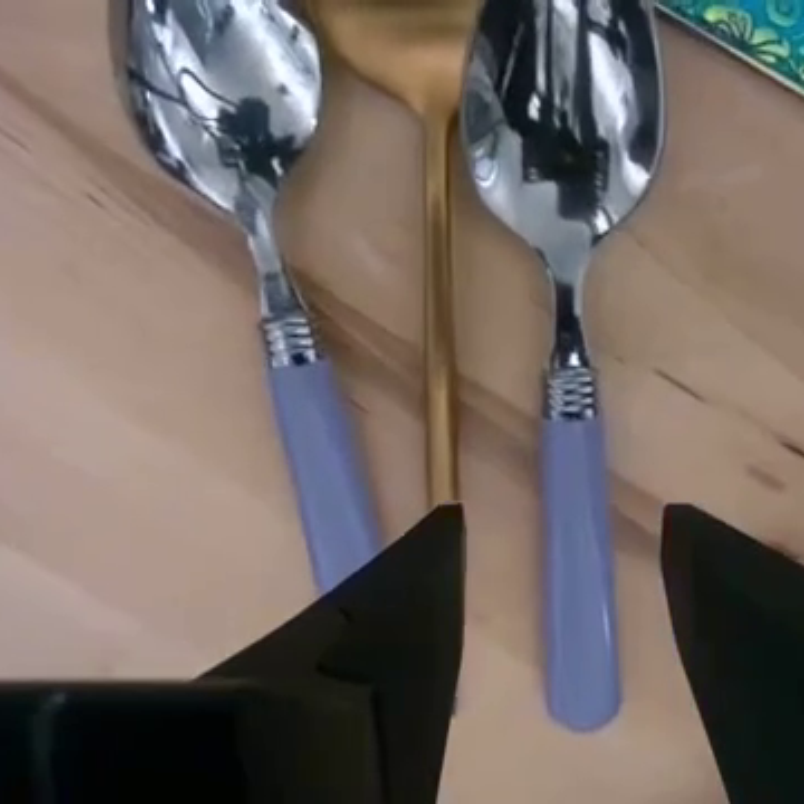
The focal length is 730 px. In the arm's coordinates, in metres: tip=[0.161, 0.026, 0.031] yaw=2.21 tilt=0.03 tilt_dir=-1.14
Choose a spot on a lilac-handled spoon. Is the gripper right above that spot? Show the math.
Lilac-handled spoon: at (563, 246)
Where the gripper would land: (565, 440)
Error right in the picture ≈ -0.001 m
Error up in the picture ≈ 0.037 m
Picture right, in the arm's axes = (cos(yaw), sin(yaw)) = (cos(2.21), sin(2.21)) = (-0.597, 0.803)
Picture up, in the arm's axes = (-sin(yaw), cos(yaw)) = (-0.803, -0.597)
Move = error right × picture right + error up × picture up = -0.001 × (-0.597, 0.803) + 0.037 × (-0.803, -0.597) = (-0.029, -0.023) m
Goal = tip + move = (0.161, 0.026) + (-0.029, -0.023) = (0.132, 0.003) m
Distance to move = √((-0.029)² + (-0.023)²) = 0.037 m
Lined up (within 0.02 m)? 0.037 ≥ 0.02, so no
